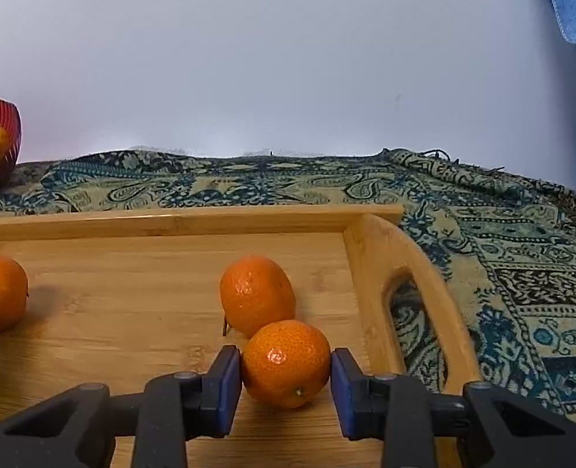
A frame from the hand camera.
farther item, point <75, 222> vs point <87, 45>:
point <87, 45>
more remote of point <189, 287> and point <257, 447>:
point <189, 287>
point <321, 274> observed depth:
26.2 cm
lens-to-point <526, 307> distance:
24.1 cm
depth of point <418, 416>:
7.7 cm
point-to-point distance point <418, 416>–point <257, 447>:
10.3 cm
